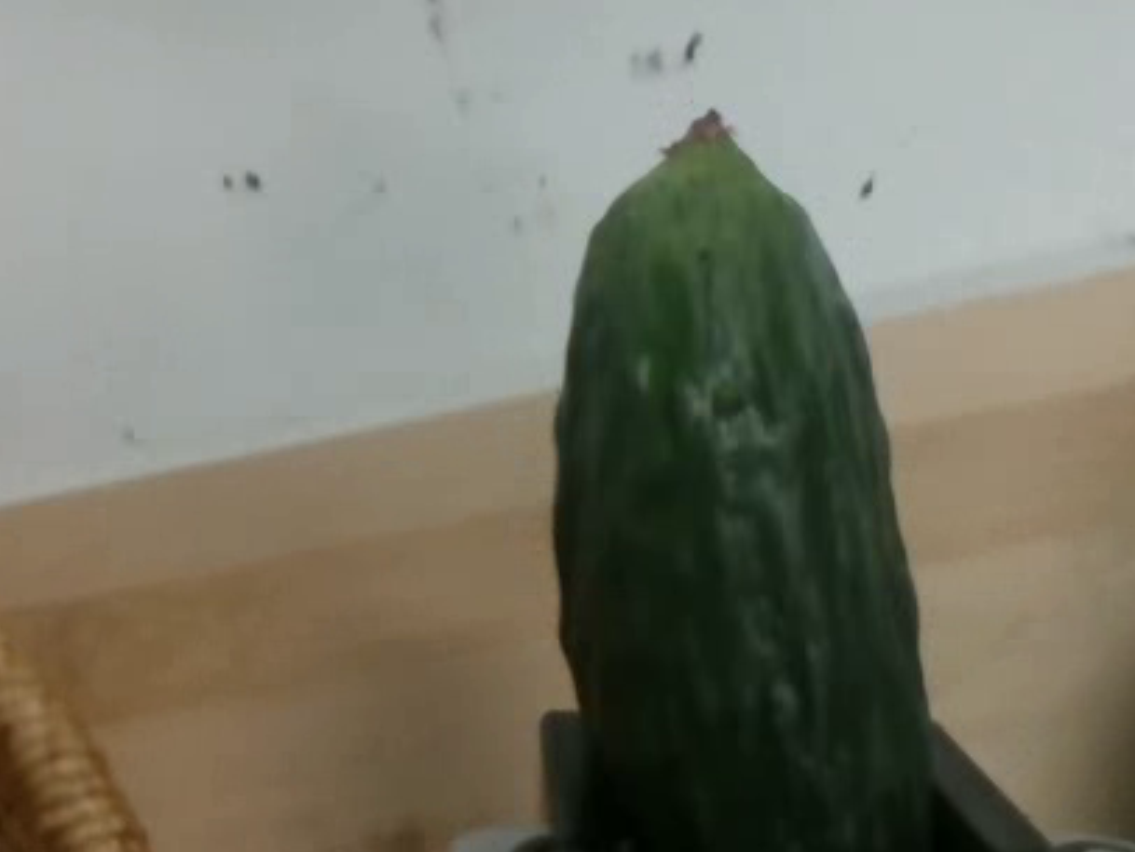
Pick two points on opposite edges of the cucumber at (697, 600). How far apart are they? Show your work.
True span ≈ 3.1 cm
Opposite edges: (560, 615), (910, 578)
Apparent span = √((910 − 560)² + (615 − 578)²) = 352 px
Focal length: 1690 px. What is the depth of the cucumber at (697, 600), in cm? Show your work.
Distance = focal length × true span / apparent span = 1690 × 3.1 / 352 = 14.9 cm
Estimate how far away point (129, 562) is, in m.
0.294
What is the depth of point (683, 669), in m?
0.141
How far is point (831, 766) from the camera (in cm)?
14.0
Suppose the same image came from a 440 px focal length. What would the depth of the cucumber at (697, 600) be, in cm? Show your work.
Distance = focal length × true span / apparent span = 440 × 3.1 / 352 = 3.9 cm
